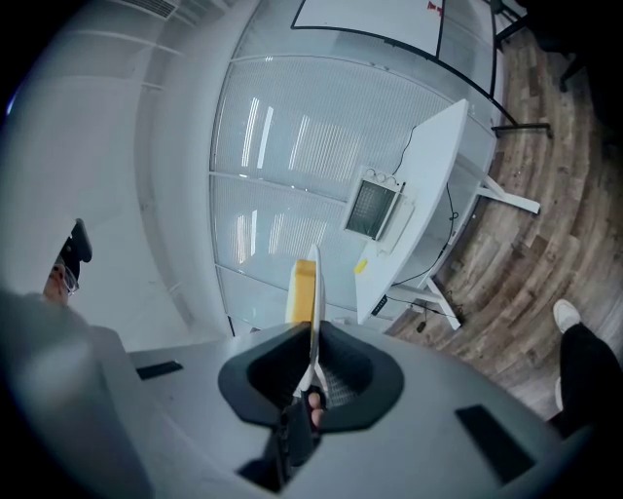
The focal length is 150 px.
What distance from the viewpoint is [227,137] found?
1.00 m

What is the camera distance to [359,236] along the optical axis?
0.93 meters

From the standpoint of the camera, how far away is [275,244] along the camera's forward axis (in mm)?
1381

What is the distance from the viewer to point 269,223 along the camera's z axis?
1298mm

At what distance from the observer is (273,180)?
44.11 inches

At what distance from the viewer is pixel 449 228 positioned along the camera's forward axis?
1.00 metres

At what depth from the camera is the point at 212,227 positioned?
4.670 ft

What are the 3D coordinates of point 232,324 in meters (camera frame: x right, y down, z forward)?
(-1.524, 1.402, 2.369)

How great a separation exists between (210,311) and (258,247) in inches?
76.64

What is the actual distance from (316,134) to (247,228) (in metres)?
1.02

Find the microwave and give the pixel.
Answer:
[375, 209]

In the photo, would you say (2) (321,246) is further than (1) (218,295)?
No

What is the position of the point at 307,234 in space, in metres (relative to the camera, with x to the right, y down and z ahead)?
(-0.058, -0.128, 1.280)

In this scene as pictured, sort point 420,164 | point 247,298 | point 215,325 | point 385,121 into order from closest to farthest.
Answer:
point 420,164, point 385,121, point 247,298, point 215,325

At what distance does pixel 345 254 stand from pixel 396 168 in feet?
2.69

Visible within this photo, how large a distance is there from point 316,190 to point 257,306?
1.68 m

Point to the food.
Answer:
(302, 287)

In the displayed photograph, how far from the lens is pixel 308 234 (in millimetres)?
1279

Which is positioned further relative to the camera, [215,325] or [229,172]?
[215,325]
